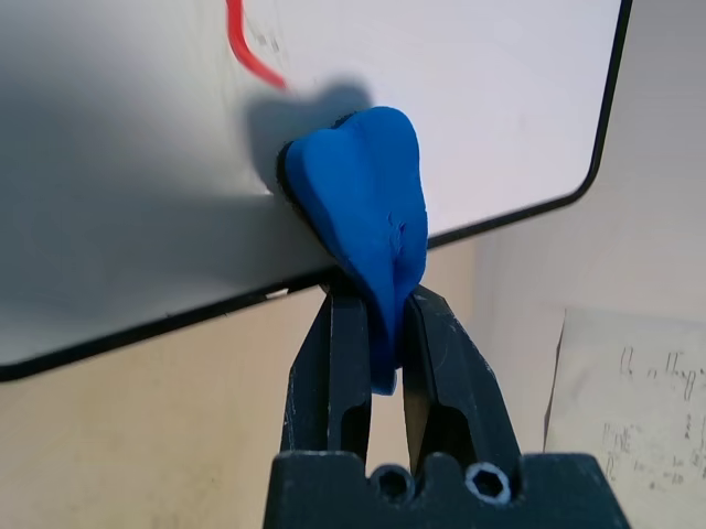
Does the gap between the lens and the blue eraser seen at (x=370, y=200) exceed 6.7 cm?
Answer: Yes.
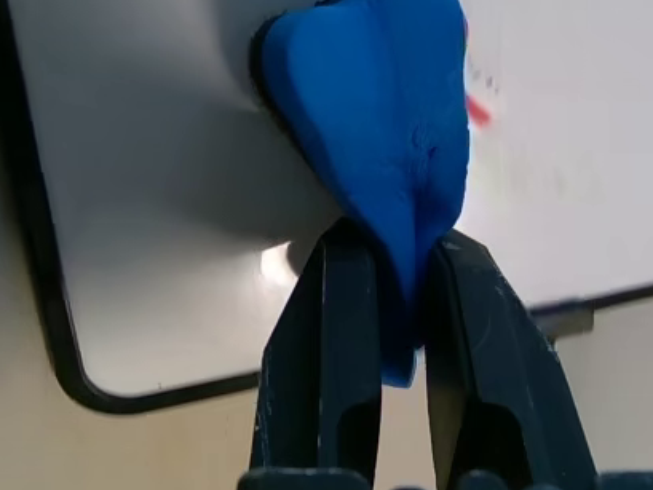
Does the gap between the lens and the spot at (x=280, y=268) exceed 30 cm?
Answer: No.
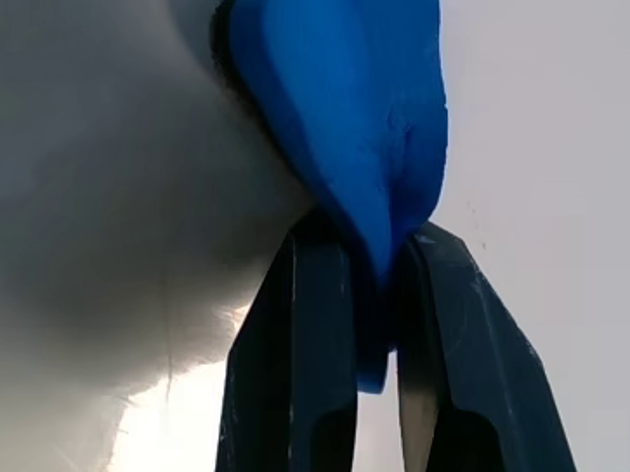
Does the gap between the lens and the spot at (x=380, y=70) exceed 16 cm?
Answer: No.
